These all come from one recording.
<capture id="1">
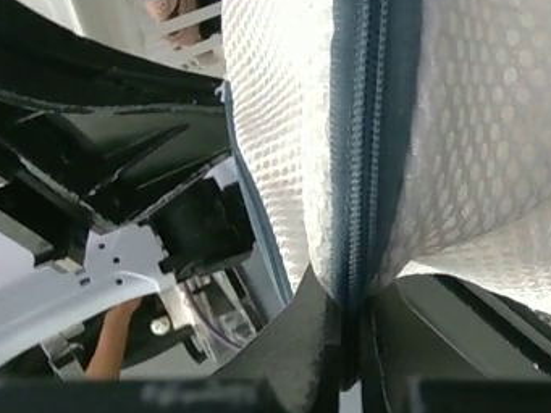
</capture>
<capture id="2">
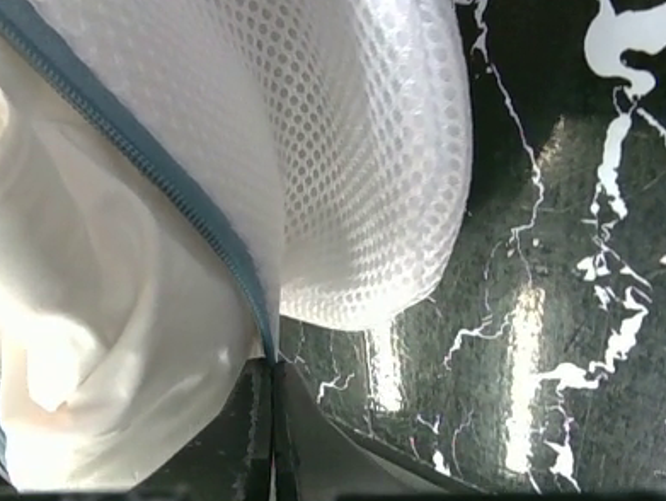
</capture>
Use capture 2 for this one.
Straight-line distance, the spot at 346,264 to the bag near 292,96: 4.6 cm.
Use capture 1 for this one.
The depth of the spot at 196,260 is 58.2 cm.
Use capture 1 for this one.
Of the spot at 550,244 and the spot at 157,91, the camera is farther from the spot at 157,91.
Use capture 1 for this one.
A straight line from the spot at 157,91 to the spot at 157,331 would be 137.7 cm long.
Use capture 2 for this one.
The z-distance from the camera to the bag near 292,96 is 15.7 cm.
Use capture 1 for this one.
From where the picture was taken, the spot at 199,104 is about 23.9 cm away.
